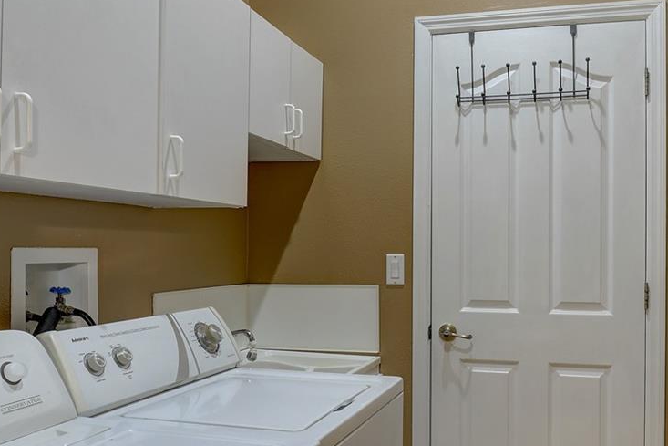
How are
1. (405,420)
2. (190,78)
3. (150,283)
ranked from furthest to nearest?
1. (405,420)
2. (150,283)
3. (190,78)

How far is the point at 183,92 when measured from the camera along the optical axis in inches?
66.0

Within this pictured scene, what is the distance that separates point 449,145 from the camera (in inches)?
94.8

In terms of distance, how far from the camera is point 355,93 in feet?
8.37

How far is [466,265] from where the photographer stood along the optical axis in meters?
2.37

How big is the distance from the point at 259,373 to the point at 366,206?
3.03 ft

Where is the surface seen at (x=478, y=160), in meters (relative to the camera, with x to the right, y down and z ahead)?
(0.58, -0.24, 2.37)

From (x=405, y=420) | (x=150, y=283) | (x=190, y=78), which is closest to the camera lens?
(x=190, y=78)

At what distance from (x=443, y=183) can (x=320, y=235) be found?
1.83 ft

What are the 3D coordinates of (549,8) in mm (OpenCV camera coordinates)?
(833, -817, 2289)

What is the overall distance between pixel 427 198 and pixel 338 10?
88cm

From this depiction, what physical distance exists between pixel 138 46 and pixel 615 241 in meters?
1.72

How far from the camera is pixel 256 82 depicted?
6.81 feet

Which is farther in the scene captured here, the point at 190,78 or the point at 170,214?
the point at 170,214

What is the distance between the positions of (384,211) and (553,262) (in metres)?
0.70

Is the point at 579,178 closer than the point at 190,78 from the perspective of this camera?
No

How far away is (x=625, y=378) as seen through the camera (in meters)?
2.14

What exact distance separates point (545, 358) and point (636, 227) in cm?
60

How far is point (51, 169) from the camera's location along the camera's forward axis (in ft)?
4.18

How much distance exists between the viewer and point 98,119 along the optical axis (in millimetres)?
1395

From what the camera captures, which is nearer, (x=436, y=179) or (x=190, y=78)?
(x=190, y=78)

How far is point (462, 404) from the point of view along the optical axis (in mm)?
2342

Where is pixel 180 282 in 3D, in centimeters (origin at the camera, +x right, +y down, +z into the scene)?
(-52, 21, 219)
